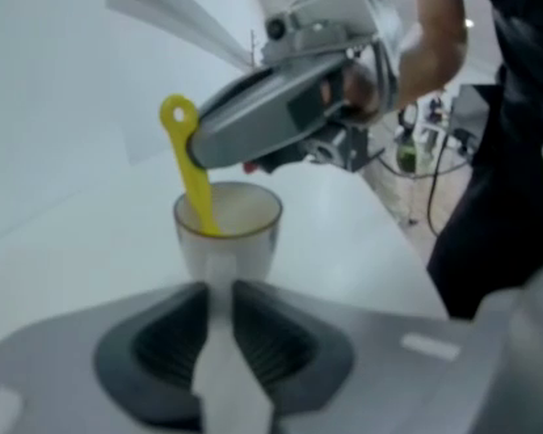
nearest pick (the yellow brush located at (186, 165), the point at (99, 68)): The yellow brush located at (186, 165).
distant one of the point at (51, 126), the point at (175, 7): The point at (175, 7).
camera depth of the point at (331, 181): 16.7 in.
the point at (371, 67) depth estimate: 4.0 in.
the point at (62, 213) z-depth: 9.1 in.
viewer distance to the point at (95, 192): 12.1 in.
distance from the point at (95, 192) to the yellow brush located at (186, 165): 15.2 in.
